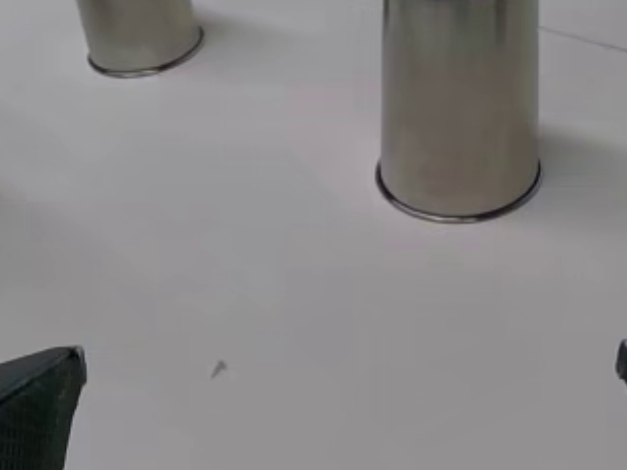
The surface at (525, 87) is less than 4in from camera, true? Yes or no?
No.

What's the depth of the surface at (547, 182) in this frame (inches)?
11.0

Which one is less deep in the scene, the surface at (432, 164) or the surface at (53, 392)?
surface at (53, 392)

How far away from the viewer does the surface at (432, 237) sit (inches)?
10.4

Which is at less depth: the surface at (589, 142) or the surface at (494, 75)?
surface at (494, 75)

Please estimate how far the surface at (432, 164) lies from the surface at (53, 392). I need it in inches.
7.4

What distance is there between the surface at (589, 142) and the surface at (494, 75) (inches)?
2.7

